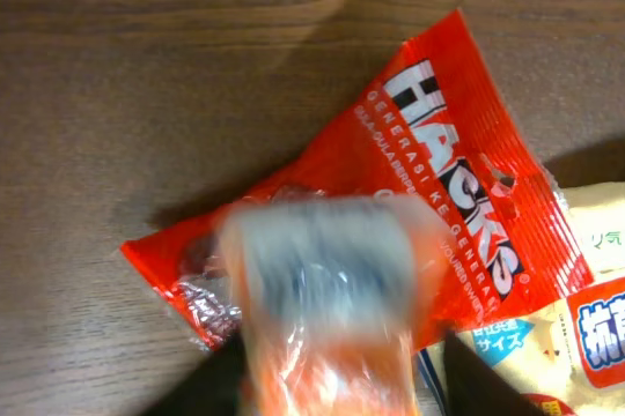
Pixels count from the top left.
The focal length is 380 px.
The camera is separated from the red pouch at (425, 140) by 0.125 metres.
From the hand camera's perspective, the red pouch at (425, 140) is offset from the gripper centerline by 0.038 metres up.
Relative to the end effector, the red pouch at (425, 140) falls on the right.
